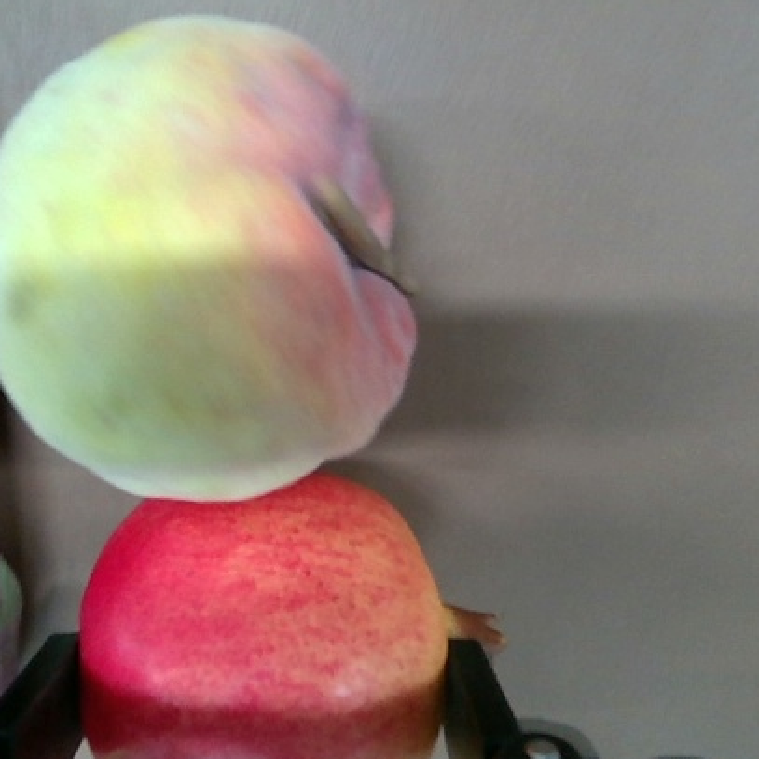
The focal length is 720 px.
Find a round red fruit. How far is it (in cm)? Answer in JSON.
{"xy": [263, 605], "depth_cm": 12.1}
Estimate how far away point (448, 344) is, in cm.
17.4
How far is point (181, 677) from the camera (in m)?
0.119
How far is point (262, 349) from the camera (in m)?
0.099
